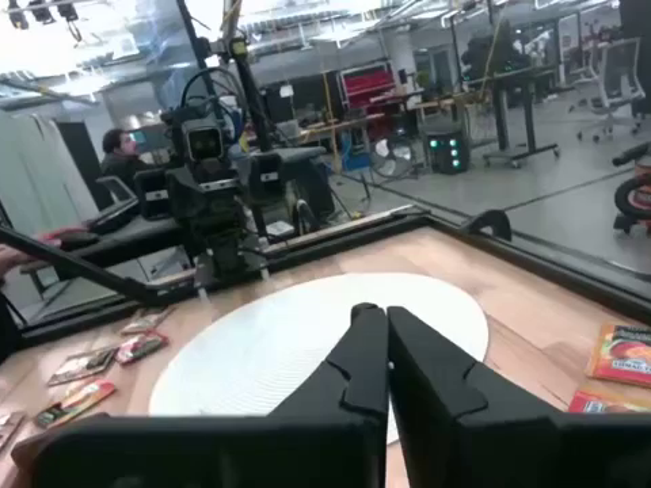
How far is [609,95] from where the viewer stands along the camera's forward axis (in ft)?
12.203

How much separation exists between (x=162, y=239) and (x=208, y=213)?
0.430 meters

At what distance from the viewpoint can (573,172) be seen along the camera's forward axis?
352.0 centimetres

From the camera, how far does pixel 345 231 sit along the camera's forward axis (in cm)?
84.7

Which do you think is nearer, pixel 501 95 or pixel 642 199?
pixel 642 199

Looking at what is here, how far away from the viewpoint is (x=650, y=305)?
38.7 centimetres

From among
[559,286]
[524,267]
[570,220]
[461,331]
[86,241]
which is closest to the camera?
[461,331]

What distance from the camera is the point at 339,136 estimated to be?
4.329 meters

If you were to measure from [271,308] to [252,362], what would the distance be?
136 mm

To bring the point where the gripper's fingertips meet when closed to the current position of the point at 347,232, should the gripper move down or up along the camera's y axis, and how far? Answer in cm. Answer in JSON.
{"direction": "up", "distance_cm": 4.1}

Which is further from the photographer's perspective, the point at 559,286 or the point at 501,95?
the point at 501,95

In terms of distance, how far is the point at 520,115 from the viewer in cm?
396.7

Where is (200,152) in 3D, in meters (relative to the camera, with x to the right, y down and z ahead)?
(-0.166, -0.121, 0.589)

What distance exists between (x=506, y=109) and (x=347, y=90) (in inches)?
59.11

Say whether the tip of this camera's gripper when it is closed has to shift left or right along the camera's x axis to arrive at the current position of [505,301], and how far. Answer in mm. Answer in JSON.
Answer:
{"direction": "right", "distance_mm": 188}

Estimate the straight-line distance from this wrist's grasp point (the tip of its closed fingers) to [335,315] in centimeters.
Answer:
45.2

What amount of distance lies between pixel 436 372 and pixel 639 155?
2.994 m

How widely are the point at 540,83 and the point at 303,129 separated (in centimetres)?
218.8

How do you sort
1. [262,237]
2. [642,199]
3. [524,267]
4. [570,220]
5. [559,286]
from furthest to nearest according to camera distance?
1. [570,220]
2. [642,199]
3. [262,237]
4. [524,267]
5. [559,286]

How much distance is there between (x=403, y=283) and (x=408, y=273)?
1.41 inches

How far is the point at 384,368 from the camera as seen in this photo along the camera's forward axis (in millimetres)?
73

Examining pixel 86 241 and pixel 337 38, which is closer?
pixel 86 241

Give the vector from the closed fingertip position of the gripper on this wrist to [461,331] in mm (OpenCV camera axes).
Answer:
(126, 71, 340)

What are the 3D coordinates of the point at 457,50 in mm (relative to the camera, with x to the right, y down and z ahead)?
(1235, -1805, 4049)

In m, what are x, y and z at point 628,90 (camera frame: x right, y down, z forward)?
(2.635, -1.340, 3.688)

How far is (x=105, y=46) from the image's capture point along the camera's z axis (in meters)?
4.165

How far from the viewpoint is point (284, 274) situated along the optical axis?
0.747 metres
